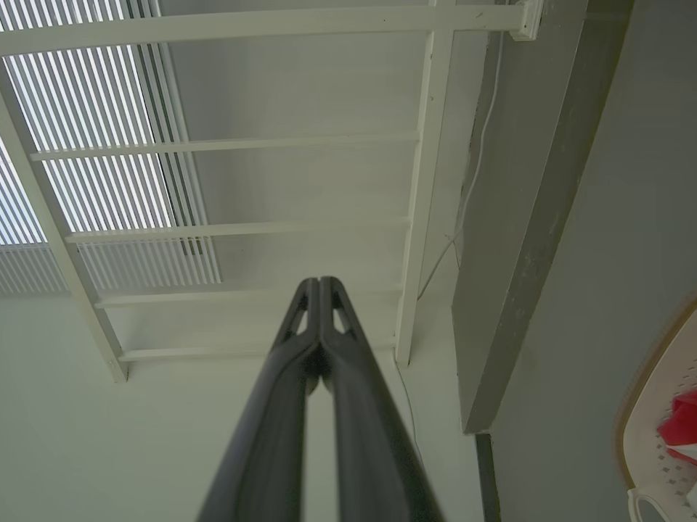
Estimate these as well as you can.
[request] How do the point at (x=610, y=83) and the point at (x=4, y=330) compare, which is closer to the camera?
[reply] point at (x=610, y=83)
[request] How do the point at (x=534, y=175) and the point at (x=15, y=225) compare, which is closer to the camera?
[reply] point at (x=534, y=175)
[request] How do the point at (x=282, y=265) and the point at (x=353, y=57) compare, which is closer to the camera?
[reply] point at (x=353, y=57)
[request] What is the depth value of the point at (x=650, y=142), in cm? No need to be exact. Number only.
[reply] 53
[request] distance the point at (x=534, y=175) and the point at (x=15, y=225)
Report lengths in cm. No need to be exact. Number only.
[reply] 139
